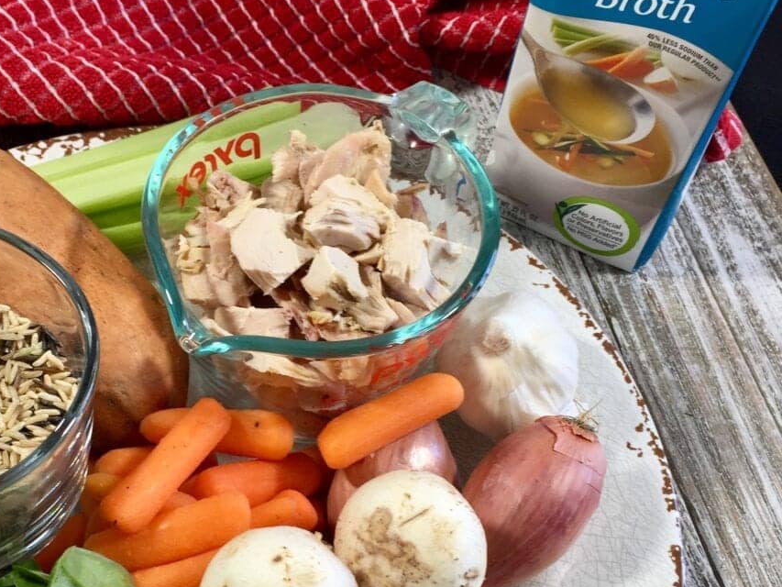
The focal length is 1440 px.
Q: How far does the white mushroom seen at (x=413, y=550) lie from the point of view of this shot? Tell me briefly.
A: The white mushroom seen at (x=413, y=550) sits about 40.8 centimetres away.
Q: Quick one: depth of the cooked chicken chunk seen at (x=194, y=262)? Tell me briefly.
A: Roughly 47.9 centimetres from the viewpoint.
Q: Camera-to-celery stalk seen at (x=140, y=157) range? Tell me briefly.
A: About 55.6 centimetres.
Q: Looking at this photo, what's the depth of the orange carrot seen at (x=177, y=534)? Tell me briefly.
A: I'd estimate 44.8 centimetres.
Q: Which one is closer up, pixel (x=769, y=405) or pixel (x=225, y=273)? Tell me briefly.
A: Going with pixel (x=225, y=273).
Q: Report the depth value at the glass measuring cup seen at (x=306, y=360). Tell me briefly.
A: Its depth is about 45.7 centimetres.
